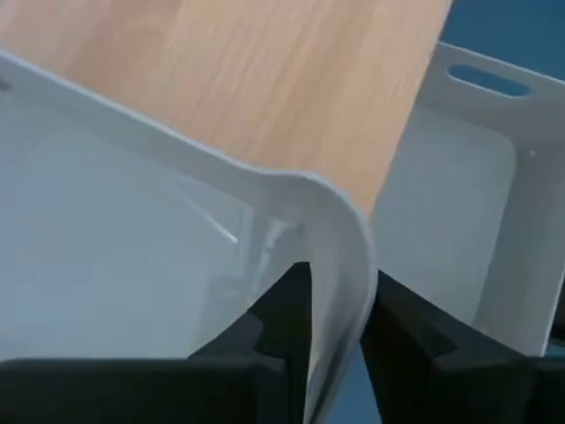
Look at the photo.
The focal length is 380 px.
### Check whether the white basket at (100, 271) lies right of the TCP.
No

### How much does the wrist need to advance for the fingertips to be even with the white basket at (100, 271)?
Around 4.8 centimeters

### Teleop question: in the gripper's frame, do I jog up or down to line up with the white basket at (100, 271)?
Down

